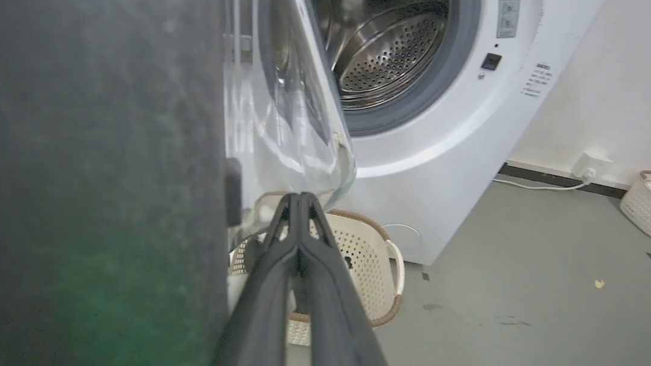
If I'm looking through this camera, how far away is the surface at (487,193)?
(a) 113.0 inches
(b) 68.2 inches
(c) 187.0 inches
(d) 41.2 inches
d
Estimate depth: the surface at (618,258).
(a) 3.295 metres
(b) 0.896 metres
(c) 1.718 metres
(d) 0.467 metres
b
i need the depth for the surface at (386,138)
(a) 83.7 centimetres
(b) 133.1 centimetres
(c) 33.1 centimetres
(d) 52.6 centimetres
d
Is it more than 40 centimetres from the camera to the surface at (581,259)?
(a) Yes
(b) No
a
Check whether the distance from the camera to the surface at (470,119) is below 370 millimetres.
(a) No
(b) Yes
a
